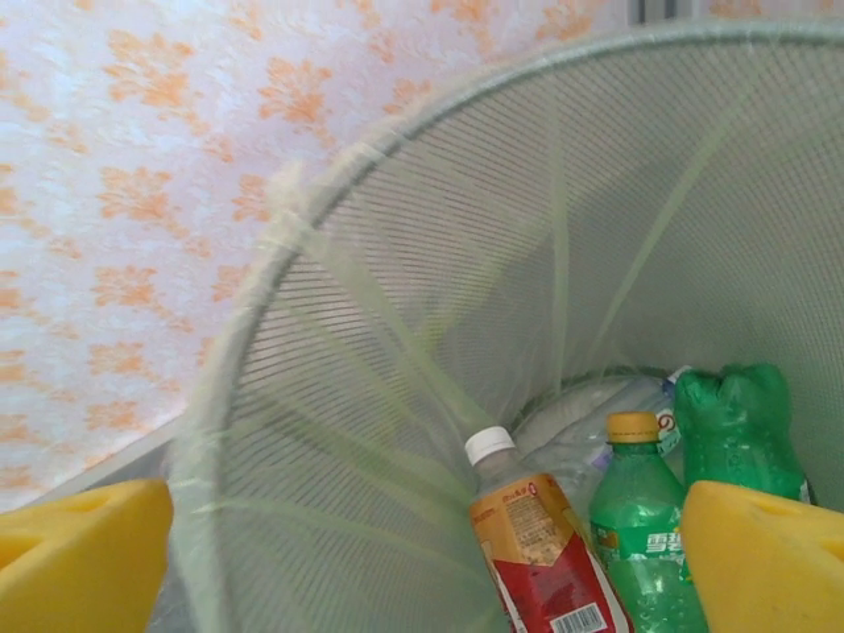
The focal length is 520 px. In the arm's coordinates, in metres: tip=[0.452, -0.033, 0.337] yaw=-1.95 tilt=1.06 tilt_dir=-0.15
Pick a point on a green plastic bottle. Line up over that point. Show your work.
Green plastic bottle: pixel (637, 501)
Spot straight below the gripper: (583, 587)
Error right in the picture ≈ 0.034 m
Error up in the picture ≈ 0.044 m
Picture right, in the arm's axes = (cos(yaw), sin(yaw)) = (cos(-1.95), sin(-1.95)) = (-0.370, -0.929)
Picture up, in the arm's axes = (-sin(yaw), cos(yaw)) = (0.929, -0.370)
Move = error right * picture right + error up * picture up = 0.034 * (-0.370, -0.929) + 0.044 * (0.929, -0.370) = (0.028, -0.048) m
Goal = tip + move = (0.452, -0.033) + (0.028, -0.048) = (0.480, -0.081) m
Length of the move = sqrt(0.028^2 + (-0.048)^2) = 0.056 m
Lined up already (within 0.02 m)? 0.056 >= 0.02, so no
